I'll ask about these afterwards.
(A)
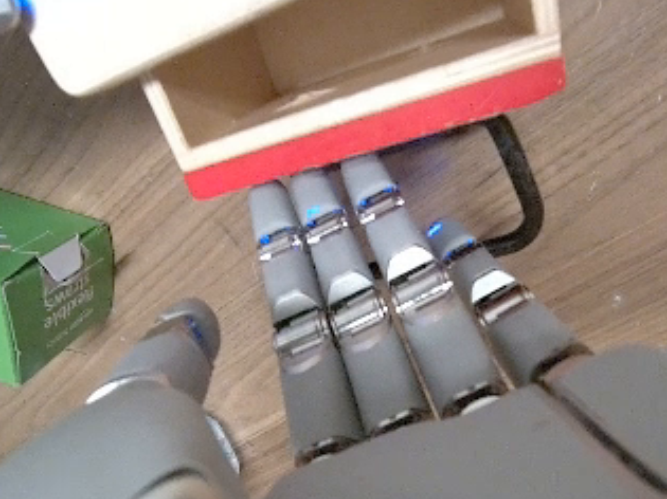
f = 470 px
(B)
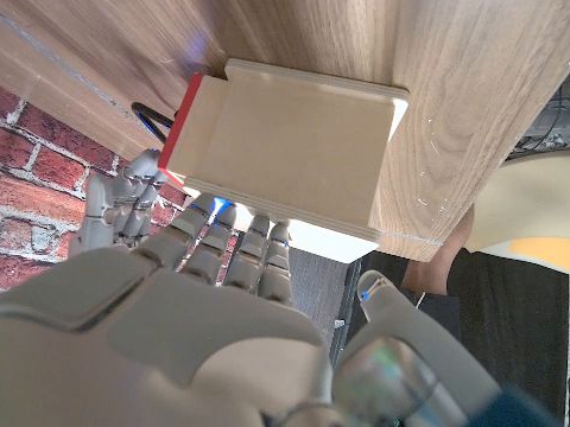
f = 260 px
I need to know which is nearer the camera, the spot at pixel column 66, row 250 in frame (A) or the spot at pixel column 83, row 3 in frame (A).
The closer one is the spot at pixel column 83, row 3 in frame (A).
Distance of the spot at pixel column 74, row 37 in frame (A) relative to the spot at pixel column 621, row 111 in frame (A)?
They're about 21 cm apart.
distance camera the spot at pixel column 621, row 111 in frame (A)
Its depth is about 21 cm.
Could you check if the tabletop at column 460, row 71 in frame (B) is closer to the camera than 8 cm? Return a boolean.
false
